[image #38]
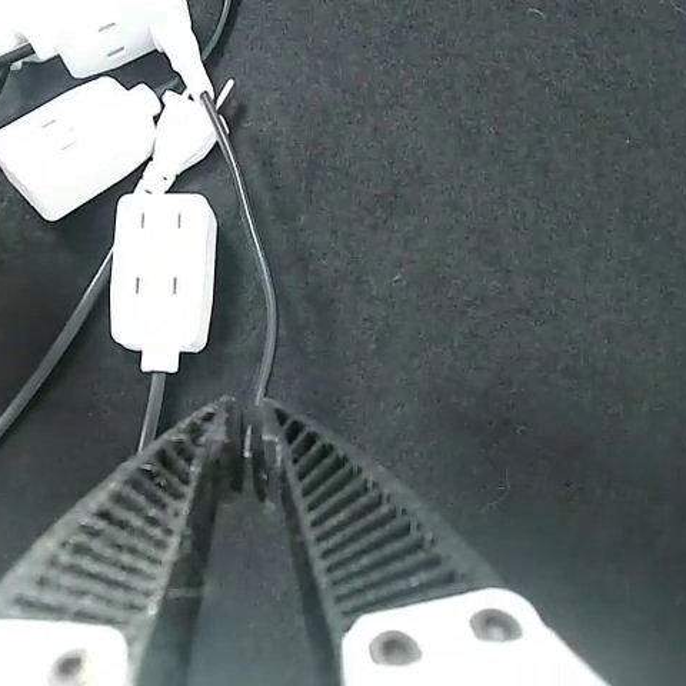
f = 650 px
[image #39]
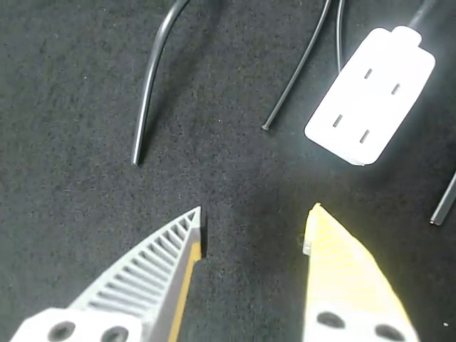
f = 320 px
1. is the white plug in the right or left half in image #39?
Right.
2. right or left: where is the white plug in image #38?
Left.
